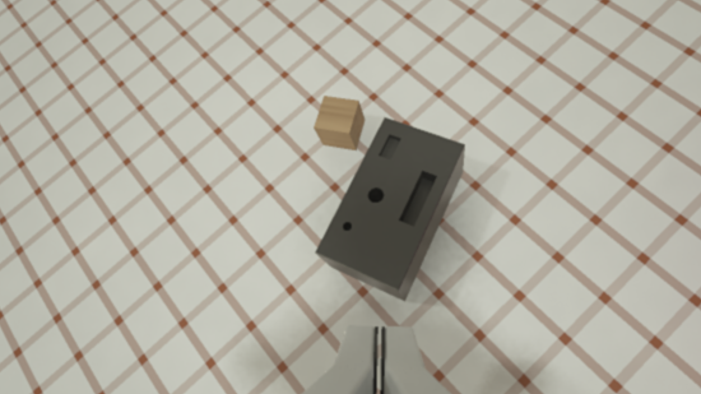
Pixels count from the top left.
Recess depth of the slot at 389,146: 0.4 centimetres
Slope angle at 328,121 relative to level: 0°
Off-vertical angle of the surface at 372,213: 90°
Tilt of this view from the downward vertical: 24°
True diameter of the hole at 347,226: 0.4 centimetres
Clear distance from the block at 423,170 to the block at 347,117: 1.7 centimetres
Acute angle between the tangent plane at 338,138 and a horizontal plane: 89°
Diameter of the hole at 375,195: 0.7 centimetres
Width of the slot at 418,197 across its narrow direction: 0.7 centimetres
